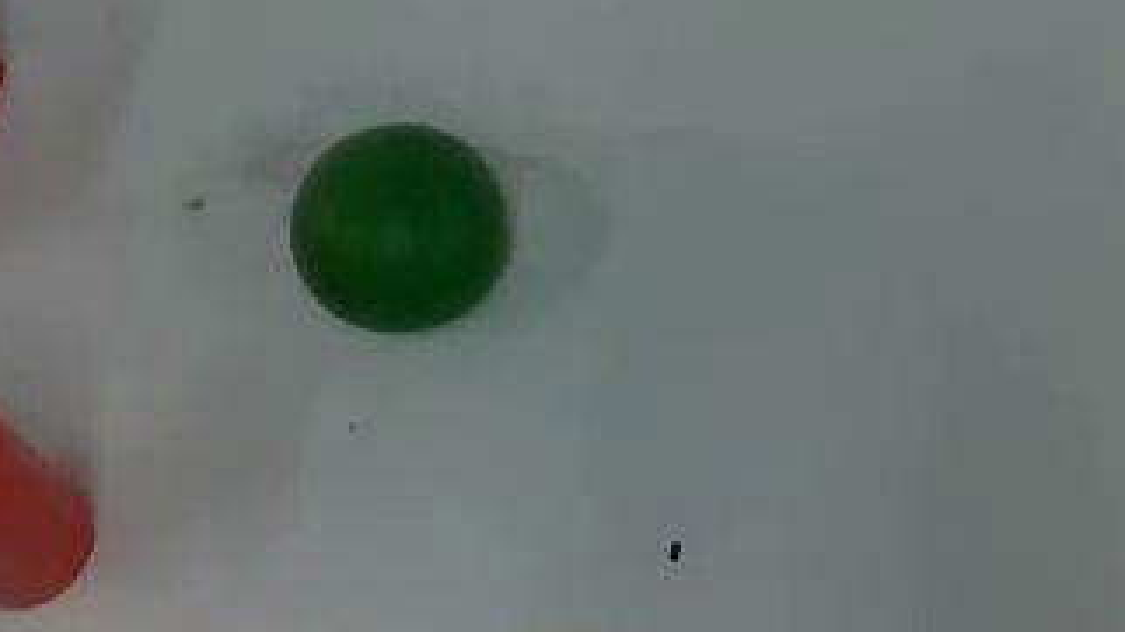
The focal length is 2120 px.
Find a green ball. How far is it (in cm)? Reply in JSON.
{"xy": [400, 211], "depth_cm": 42.1}
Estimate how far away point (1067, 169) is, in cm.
46.4
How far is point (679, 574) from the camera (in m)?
0.429
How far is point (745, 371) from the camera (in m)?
0.447
